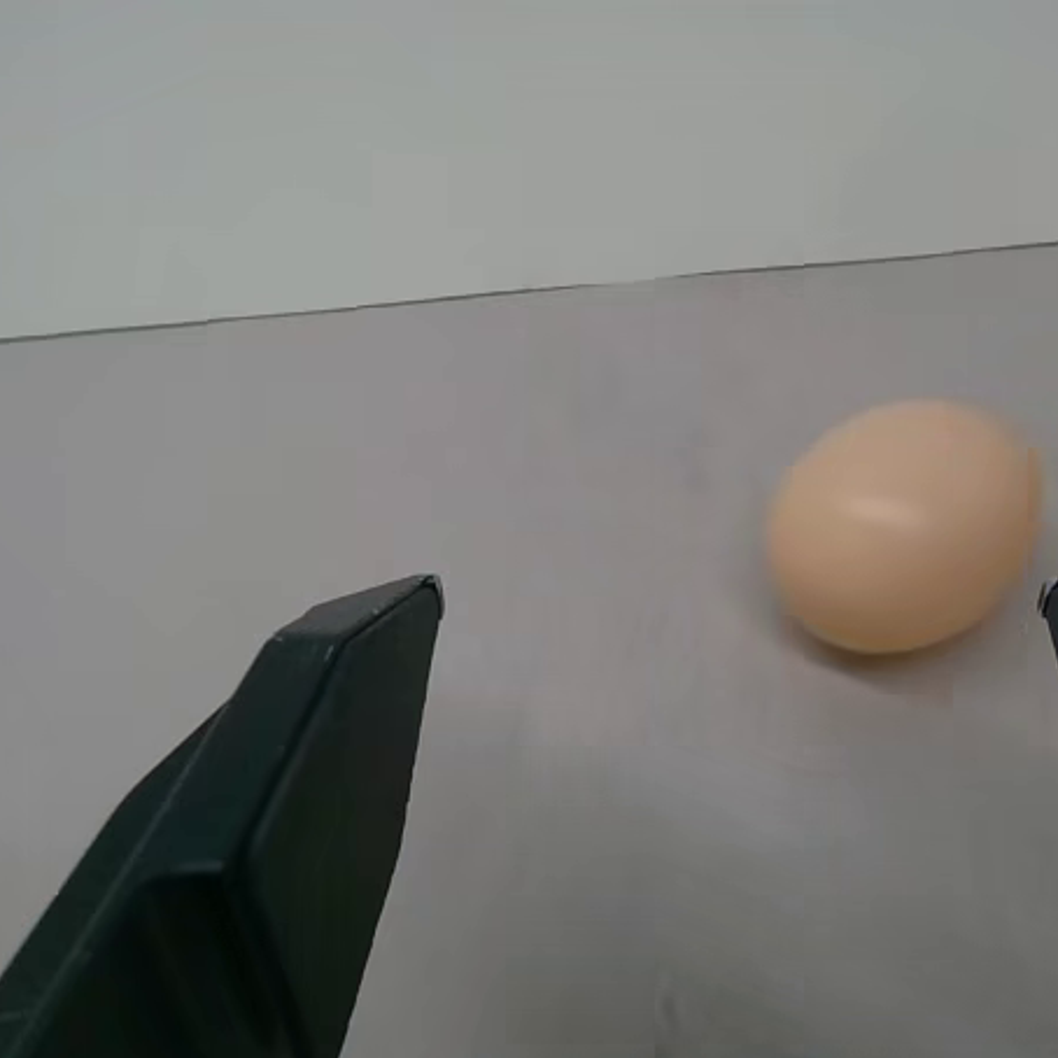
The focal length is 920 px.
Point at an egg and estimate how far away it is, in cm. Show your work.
Location: (907, 525)
Endpoints: (765, 527), (1038, 527)
Span in pixels = 1038 − 765 = 273 px
Real span ≈ 4.3 cm
Distance = focal length × real span ÷ span in pixels = 920 × 4.3 ÷ 273 = 14.5 cm
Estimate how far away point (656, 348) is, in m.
0.212
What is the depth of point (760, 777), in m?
0.145
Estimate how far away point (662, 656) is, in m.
0.161
